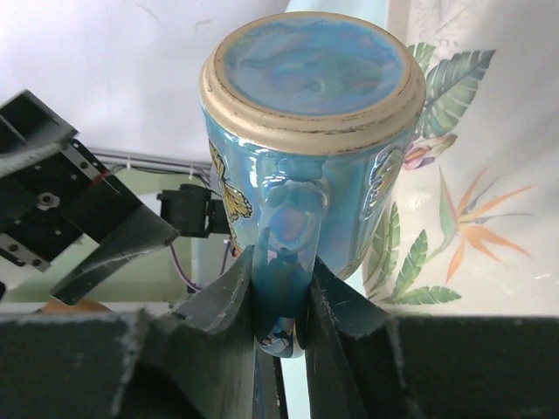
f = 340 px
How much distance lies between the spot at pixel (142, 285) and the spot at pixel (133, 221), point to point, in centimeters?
~222.8 centimeters

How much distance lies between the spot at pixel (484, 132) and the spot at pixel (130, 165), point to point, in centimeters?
~84.4 centimeters

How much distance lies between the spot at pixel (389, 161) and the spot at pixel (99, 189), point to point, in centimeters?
~24.5 centimeters

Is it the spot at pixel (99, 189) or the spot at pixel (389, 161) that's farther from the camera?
The spot at pixel (99, 189)

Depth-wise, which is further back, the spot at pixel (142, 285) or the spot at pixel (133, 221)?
The spot at pixel (142, 285)

